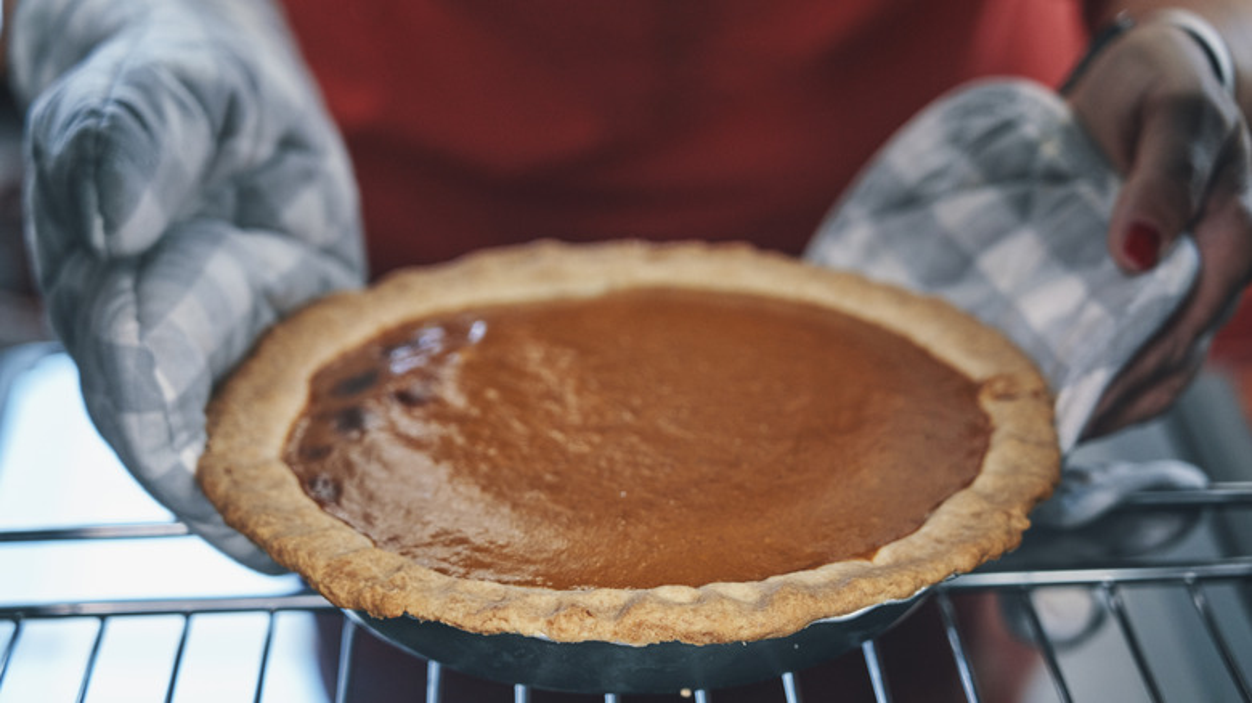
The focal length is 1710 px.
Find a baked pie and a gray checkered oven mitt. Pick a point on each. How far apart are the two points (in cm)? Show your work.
Baked pie: at (630, 442), depth ≈ 51.0 cm
Gray checkered oven mitt: at (1018, 254), depth ≈ 58.5 cm
Gap in the image plane ≈ 14.6 cm
Depth gap = 58.5 − 51.0 = 7.5 cm
Straight-line distance = √(gap in the image plane² + depth gap²) = √(14.6² + 7.5²) = 16.4 cm
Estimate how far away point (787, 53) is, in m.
0.685
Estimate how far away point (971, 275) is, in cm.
59.8
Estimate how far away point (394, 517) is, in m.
0.474
